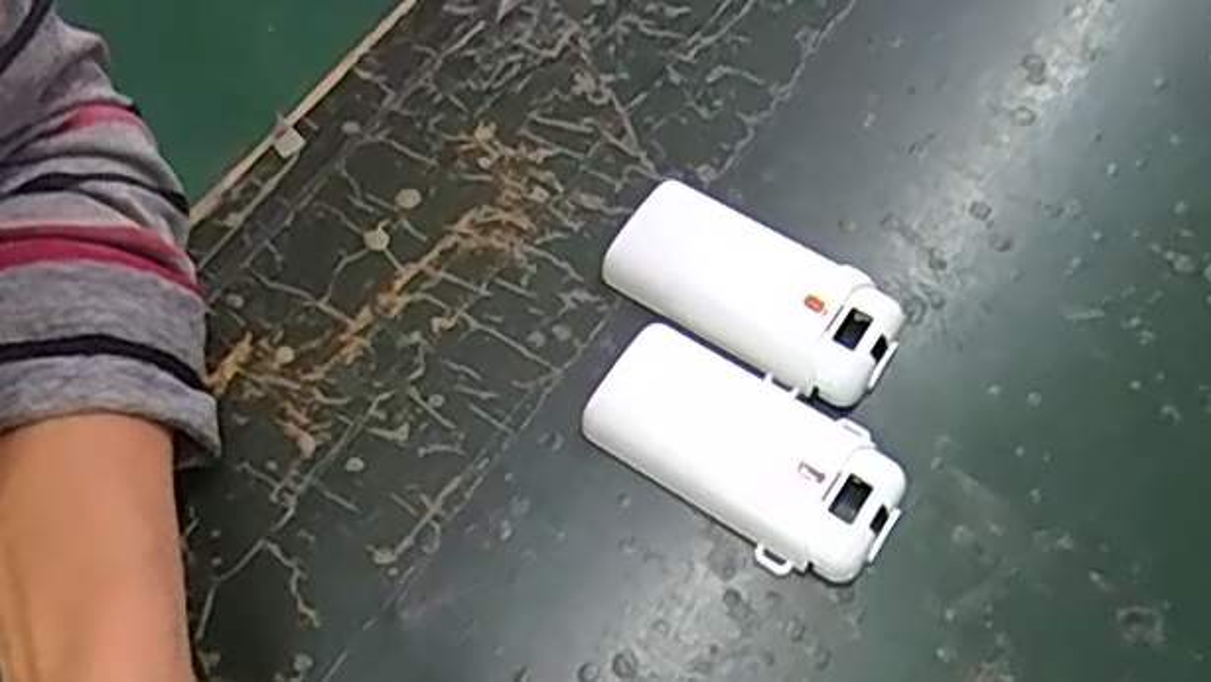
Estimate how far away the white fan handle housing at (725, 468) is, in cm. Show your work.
Opposite edges: (619, 356), (881, 548)
Physical size ~ 9.7 cm
Apparent size = sqrt((881 - 619)**2 + (548 - 356)**2) = 325 px
Focal length ~ 1120 px
Distance = focal length * physical size / apparent size = 1120 * 9.7 / 325 = 33.4 cm
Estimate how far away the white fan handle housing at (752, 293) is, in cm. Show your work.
Opposite edges: (626, 221), (887, 364)
Physical size ~ 9.6 cm
Apparent size = sqrt((887 - 626)**2 + (364 - 221)**2) = 298 px
Distance = focal length * physical size / apparent size = 1120 * 9.6 / 298 = 36.1 cm
